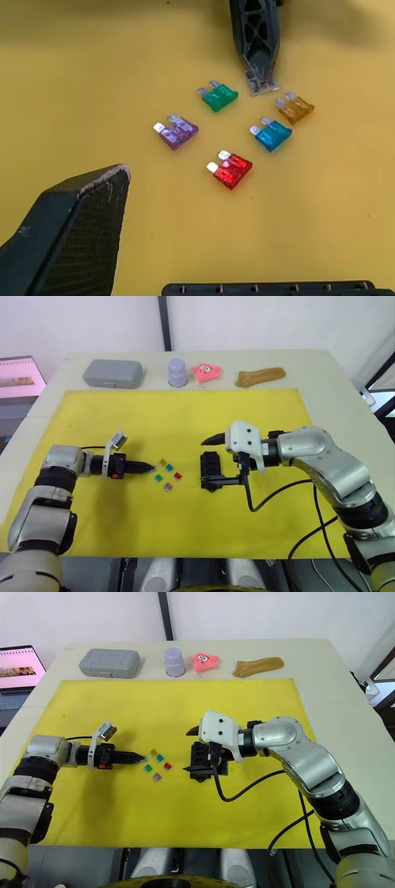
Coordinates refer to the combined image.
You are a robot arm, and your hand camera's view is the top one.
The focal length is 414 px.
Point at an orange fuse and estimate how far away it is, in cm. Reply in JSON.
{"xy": [295, 109], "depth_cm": 23.4}
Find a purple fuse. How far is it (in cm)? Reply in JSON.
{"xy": [177, 132], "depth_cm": 22.2}
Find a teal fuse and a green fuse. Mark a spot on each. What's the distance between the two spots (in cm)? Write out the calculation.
Teal fuse: at (272, 135), depth ≈ 22.2 cm
Green fuse: at (219, 96), depth ≈ 24.0 cm
Offset across the image ≈ 3.7 cm
Depth offset = 24.0 - 22.2 = 1.8 cm
Distance = √(offset across the image² + depth offset²) = √(3.7² + 1.8²) = 4.1 cm
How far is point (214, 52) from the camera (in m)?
0.264
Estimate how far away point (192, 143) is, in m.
0.221
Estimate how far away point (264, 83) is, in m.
0.247
